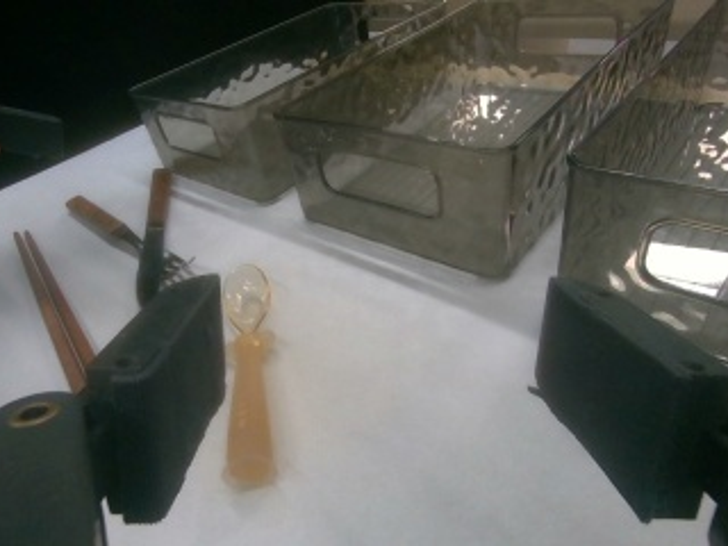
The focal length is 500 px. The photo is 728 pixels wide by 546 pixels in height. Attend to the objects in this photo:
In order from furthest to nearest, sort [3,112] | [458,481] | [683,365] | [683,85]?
[683,85], [3,112], [458,481], [683,365]

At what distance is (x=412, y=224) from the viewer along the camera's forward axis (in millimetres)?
277

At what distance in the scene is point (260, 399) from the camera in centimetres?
21.9

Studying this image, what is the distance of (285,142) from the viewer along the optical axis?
0.30m

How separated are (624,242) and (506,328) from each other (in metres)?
0.07

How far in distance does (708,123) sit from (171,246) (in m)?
0.39

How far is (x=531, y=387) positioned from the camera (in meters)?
0.21

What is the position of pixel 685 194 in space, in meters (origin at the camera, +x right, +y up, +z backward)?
(0.111, 0.027, -0.177)

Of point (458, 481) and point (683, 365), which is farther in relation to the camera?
point (458, 481)

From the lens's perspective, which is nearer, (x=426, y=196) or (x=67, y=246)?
(x=426, y=196)

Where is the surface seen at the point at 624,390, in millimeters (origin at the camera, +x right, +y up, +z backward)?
(40, -18, -77)

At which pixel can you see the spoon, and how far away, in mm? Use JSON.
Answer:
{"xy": [246, 385], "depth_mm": 223}

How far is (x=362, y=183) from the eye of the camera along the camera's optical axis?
284 mm

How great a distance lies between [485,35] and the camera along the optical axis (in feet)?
1.49

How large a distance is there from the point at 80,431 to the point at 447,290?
22.5 cm

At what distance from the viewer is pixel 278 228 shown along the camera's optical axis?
342mm

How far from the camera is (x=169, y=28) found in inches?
36.38
